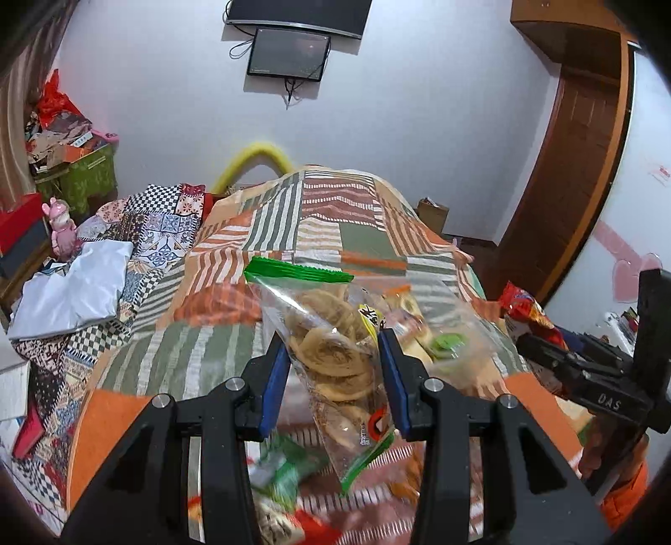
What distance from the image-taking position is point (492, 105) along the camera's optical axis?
133.8cm

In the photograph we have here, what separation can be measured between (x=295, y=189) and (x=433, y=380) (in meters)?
0.61

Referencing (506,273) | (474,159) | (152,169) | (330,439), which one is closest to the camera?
(330,439)

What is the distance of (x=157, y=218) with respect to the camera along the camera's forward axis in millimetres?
737

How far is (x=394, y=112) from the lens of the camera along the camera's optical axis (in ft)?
4.37

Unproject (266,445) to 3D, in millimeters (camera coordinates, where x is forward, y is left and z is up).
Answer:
(192, 65, -162)

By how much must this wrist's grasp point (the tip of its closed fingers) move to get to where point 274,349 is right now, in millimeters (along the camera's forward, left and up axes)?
(-33, 24, 4)

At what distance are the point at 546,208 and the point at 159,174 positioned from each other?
9.339ft

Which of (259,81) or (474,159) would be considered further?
(474,159)

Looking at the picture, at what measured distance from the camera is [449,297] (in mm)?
444

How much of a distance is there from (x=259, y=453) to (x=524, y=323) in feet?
0.81

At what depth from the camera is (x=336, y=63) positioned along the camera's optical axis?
42.77 inches

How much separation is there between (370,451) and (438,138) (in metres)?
1.82

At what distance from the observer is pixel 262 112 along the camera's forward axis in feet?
3.95

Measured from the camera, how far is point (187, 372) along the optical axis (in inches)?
8.79

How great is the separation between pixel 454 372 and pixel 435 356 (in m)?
0.04

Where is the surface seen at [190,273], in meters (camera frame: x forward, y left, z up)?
(0.424, 0.270, -0.005)

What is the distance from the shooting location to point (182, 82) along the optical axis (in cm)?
94.7

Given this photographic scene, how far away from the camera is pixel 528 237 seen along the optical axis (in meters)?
1.75

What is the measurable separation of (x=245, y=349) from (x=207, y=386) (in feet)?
0.21

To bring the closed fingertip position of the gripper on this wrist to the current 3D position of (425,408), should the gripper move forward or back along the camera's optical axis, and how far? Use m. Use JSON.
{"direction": "back", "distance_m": 0.064}

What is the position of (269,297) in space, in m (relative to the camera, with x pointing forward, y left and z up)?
(0.119, 0.032, -0.013)

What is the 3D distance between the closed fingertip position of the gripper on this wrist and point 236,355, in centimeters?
18.3

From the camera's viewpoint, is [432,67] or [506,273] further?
[506,273]

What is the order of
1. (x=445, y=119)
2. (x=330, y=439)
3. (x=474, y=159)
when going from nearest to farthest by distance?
1. (x=330, y=439)
2. (x=445, y=119)
3. (x=474, y=159)

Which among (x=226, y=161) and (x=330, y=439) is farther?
(x=226, y=161)

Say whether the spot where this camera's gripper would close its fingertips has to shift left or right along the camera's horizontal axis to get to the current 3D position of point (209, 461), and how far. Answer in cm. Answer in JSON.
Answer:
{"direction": "left", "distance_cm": 2.9}
